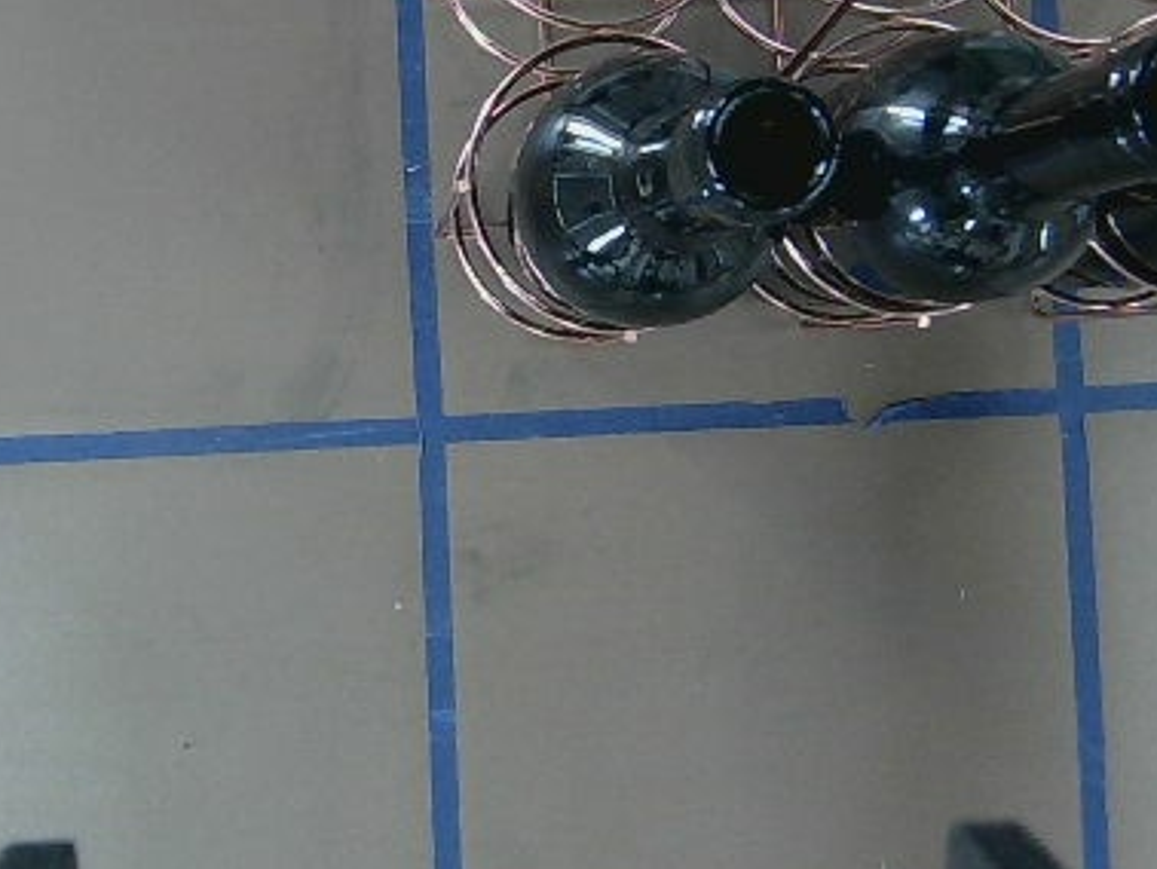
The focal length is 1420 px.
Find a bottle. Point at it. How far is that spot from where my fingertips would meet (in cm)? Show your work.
Where the fingertips would meet: pixel (506, 862), depth ≈ 16.0 cm
Bottle: pixel (981, 142), depth ≈ 33.7 cm
Ahead = object depth - fingertip depth = 33.7 - 16.0 = 17.7 cm
Right of the fingertips ≈ 12.5 cm
Down from the fingertips ≈ -10.5 cm
Distance = √(ahead² + right² + down²) = √(17.7² + 12.5² + (-10.5)²) = 24.1 cm
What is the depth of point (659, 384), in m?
0.521
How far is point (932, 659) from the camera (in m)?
0.519
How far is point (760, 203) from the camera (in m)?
0.266
